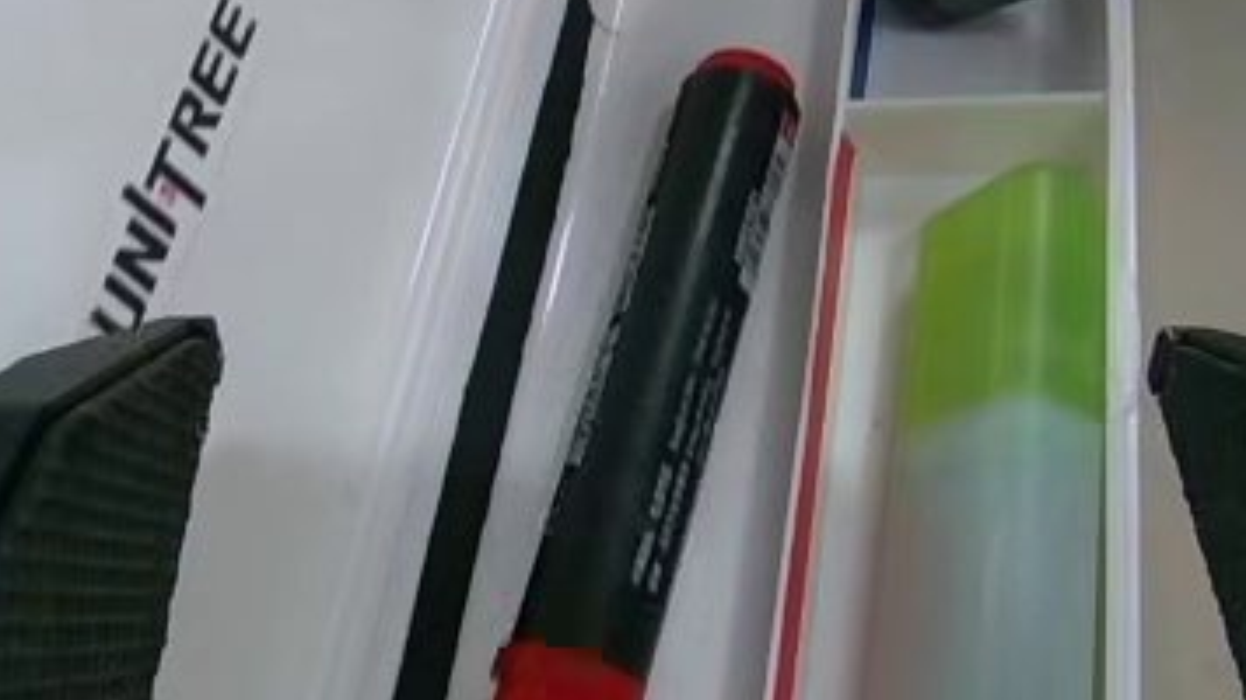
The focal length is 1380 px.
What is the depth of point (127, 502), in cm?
8.3
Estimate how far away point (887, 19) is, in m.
0.193
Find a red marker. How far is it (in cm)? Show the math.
Position in the image: (631, 474)
Opposite edges: (561, 483), (686, 517)
Apparent size = √((686 − 561)² + (517 − 483)²) = 130 px
True size ≈ 1.5 cm
Depth = focal length × true size / apparent size = 1380 × 1.5 / 130 = 15.9 cm
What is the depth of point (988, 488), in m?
0.144
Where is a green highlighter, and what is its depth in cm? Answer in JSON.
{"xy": [985, 607], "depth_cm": 13.9}
